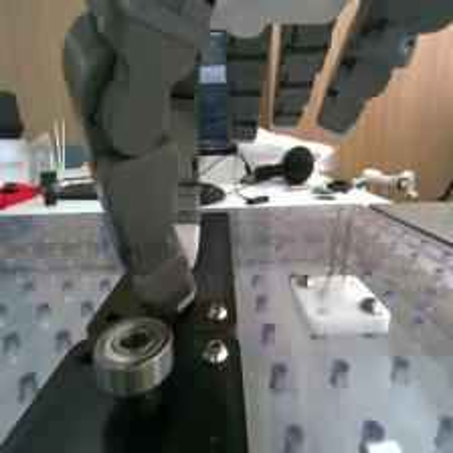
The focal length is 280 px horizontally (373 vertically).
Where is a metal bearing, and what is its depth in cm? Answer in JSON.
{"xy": [134, 377], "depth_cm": 7.8}
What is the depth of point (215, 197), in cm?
72.8
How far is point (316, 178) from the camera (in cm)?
103.0
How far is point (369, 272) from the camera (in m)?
0.189
